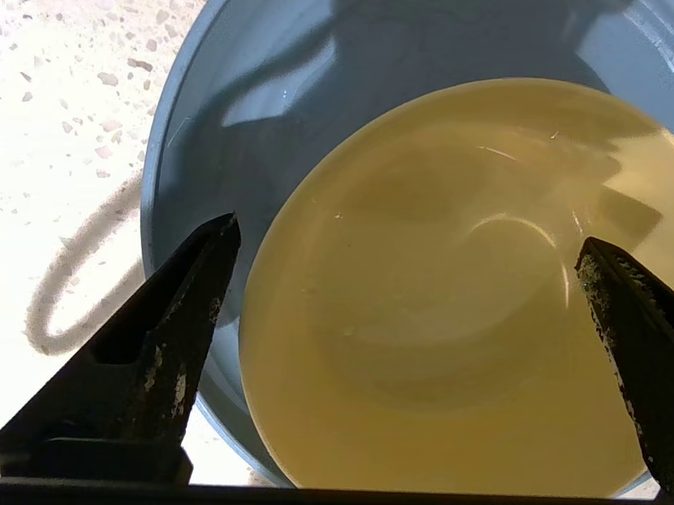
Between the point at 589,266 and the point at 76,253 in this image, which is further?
the point at 76,253

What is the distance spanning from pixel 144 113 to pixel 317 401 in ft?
0.330

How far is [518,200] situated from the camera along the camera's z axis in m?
0.136

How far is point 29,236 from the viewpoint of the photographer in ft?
0.488

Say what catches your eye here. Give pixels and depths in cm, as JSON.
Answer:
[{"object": "plate", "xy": [254, 113], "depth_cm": 13.0}, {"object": "bowl", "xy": [479, 294], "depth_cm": 14.4}]

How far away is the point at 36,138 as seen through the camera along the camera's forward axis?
0.465ft

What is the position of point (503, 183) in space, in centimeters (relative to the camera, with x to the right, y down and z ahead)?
(5.0, -2.1, 13.4)

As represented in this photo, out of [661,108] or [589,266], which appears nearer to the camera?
[589,266]

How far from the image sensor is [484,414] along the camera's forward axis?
138mm

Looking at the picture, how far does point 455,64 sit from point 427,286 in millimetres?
69

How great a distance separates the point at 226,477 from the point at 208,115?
0.132m

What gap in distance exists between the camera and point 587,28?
140mm

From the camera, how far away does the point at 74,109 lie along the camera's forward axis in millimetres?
141

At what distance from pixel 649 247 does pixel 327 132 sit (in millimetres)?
100

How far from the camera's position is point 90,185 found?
14.7 cm

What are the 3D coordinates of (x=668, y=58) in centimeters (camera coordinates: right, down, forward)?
(10.9, -6.4, 14.3)

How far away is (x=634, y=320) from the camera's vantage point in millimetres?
93
